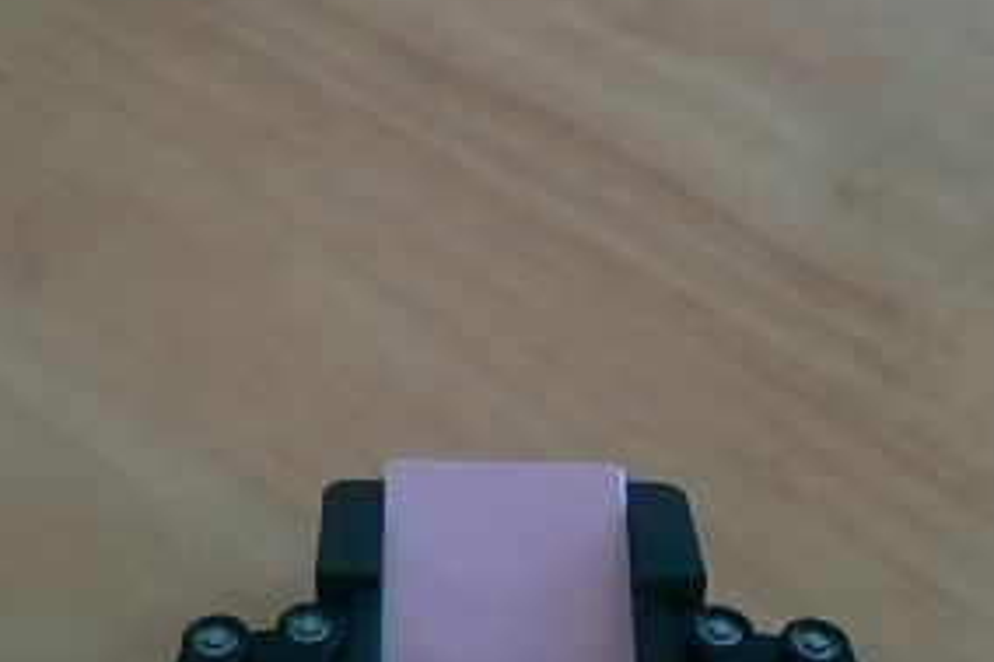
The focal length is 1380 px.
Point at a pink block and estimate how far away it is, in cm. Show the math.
Pixel: (509, 639)
Endpoints: (383, 611), (628, 611)
Span in the image = 628 - 383 = 245 px
Real span ≈ 2.8 cm
Depth = focal length * real span / span in the image = 1380 * 2.8 / 245 = 15.8 cm
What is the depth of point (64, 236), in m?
0.223
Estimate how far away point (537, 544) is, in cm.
16.4
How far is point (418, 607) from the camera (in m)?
0.158
